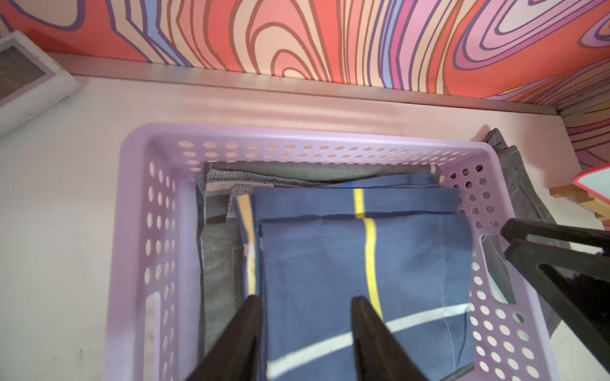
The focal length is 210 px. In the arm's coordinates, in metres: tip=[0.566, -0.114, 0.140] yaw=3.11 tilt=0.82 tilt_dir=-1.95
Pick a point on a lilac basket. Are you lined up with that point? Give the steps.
Lilac basket: at (155, 291)
Going straight down, the gripper lands at: (272, 286)
Error right in the image ≈ -0.073 m
Error up in the image ≈ 0.002 m
Image right, in the arm's axes = (cos(yaw), sin(yaw)) = (cos(3.11), sin(3.11)) = (-1.000, 0.032)
Image up, in the arm's axes = (-sin(yaw), cos(yaw)) = (-0.032, -1.000)
Move = error right * image right + error up * image up = -0.073 * (-1.000, 0.032) + 0.002 * (-0.032, -1.000) = (0.073, -0.004) m
New position = tip + move = (0.566, -0.114) + (0.073, -0.004) = (0.639, -0.118) m
Distance to move = sqrt(0.073^2 + (-0.004)^2) = 0.073 m
Lined up (within 0.02 m)? 0.073 >= 0.02, so no
